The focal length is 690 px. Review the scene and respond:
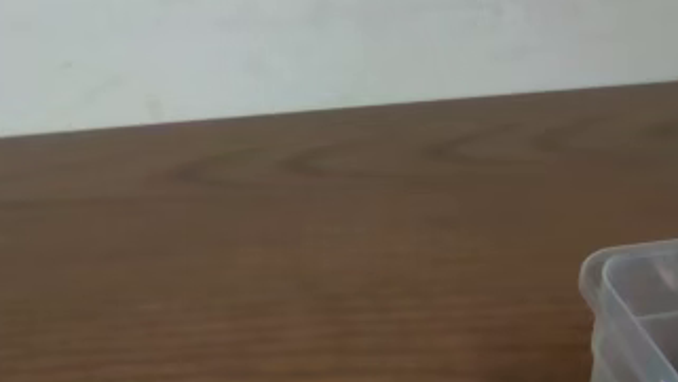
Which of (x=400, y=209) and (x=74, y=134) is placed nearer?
(x=400, y=209)

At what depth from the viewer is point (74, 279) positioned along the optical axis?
413 millimetres

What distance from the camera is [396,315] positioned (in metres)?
0.37

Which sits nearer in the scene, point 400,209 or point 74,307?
point 74,307

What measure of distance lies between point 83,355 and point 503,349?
0.22m

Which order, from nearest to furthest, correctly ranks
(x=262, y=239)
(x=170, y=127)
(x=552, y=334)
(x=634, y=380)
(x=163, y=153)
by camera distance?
1. (x=634, y=380)
2. (x=552, y=334)
3. (x=262, y=239)
4. (x=163, y=153)
5. (x=170, y=127)

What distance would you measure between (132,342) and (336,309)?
11.1 centimetres

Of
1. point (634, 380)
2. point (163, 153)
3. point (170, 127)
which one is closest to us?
point (634, 380)

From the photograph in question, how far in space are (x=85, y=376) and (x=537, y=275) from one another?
25.4 cm

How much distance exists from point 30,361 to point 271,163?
237mm

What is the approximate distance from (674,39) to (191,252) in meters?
0.48

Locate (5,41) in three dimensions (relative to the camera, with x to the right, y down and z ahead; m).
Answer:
(-0.265, -0.119, 0.548)

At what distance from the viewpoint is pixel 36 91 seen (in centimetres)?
57.2

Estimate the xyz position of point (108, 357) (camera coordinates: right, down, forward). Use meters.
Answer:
(-0.119, 0.086, 0.353)

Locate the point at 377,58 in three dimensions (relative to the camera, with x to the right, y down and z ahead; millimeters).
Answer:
(33, -115, 598)

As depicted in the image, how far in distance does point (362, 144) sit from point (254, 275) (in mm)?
185

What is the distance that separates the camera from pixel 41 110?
1.906 feet

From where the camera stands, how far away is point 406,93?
0.62 meters

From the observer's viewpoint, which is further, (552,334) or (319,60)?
(319,60)

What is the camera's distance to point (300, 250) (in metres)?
0.43

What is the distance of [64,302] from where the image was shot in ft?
1.29

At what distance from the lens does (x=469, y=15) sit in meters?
0.59

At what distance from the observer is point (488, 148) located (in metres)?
0.55
